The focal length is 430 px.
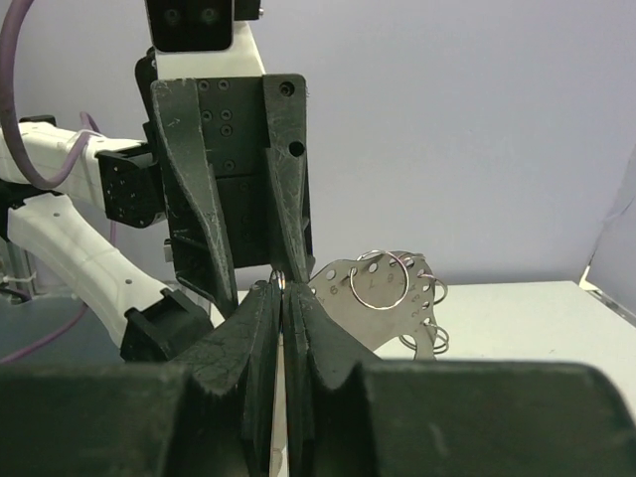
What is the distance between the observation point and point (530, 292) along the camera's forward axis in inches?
32.52

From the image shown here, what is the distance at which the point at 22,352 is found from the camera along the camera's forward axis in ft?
1.805

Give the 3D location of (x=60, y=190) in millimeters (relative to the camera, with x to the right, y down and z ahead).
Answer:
(-245, -46, 393)

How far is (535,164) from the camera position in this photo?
76.6 centimetres

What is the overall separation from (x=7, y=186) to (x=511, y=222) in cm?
78.0

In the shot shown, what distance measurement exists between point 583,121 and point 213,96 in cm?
74.2

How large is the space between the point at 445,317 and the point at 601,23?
511mm

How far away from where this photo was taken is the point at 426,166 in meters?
0.728

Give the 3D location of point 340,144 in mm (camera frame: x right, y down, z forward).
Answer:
(34, -147, 681)

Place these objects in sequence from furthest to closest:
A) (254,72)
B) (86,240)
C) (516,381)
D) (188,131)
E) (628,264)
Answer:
(628,264)
(86,240)
(254,72)
(188,131)
(516,381)

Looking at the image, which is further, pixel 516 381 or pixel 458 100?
pixel 458 100

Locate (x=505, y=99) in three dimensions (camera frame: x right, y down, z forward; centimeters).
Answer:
(29.7, -22.1, 70.3)

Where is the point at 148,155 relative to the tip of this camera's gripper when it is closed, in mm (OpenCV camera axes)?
(-122, -84, 186)

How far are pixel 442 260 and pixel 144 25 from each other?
626 millimetres

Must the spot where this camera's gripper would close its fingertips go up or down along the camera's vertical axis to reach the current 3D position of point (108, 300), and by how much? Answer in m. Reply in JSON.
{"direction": "down", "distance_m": 0.045}

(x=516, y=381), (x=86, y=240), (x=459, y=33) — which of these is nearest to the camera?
(x=516, y=381)

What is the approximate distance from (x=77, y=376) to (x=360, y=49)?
0.660 m

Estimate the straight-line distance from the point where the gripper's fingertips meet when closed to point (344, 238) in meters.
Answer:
0.612

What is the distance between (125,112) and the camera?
607 millimetres

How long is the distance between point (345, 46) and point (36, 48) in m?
0.426

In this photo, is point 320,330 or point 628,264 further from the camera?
point 628,264

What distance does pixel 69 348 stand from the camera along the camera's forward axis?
0.568 m

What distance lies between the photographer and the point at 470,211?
783 mm

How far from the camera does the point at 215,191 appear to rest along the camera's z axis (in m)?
0.188

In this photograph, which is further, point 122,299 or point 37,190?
point 37,190

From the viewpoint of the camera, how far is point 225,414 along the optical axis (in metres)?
0.051

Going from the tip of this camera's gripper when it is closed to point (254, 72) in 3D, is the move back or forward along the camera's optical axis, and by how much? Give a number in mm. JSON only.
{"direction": "forward", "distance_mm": 77}
